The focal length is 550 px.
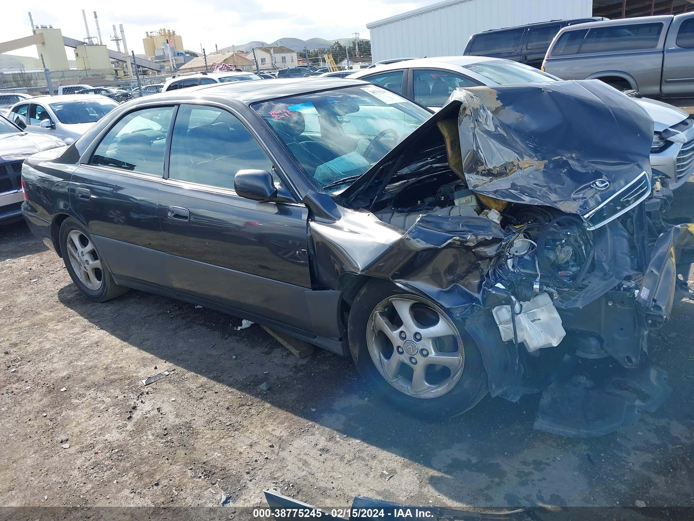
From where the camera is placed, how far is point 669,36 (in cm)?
1002

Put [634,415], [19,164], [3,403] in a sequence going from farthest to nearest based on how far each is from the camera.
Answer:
[19,164] → [3,403] → [634,415]

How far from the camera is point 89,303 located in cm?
507

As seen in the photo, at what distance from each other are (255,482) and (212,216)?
1662 mm

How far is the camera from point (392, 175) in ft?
10.7

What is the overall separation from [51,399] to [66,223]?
69.9 inches

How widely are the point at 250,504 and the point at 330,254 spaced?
130 cm

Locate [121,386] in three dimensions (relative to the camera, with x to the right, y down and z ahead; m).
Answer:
(-1.52, 0.84, 3.70)

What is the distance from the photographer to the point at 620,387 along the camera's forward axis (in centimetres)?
281

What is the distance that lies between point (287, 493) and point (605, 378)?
5.71ft

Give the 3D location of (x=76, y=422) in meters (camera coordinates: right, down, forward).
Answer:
(-1.65, 0.99, 3.35)

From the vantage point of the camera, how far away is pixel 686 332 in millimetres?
3453

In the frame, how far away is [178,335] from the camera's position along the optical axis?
428cm

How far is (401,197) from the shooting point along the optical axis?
11.2 ft

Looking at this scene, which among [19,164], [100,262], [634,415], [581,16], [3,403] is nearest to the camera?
[634,415]

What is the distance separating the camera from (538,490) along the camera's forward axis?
243 cm

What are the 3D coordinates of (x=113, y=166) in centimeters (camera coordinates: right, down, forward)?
(-184, -74, 434)

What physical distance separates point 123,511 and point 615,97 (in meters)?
3.61

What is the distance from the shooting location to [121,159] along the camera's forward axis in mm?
4297

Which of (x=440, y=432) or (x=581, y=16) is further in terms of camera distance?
(x=581, y=16)

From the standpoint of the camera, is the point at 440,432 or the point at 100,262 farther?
the point at 100,262

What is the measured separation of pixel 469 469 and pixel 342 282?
1.15 meters

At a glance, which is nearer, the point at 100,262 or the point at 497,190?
the point at 497,190
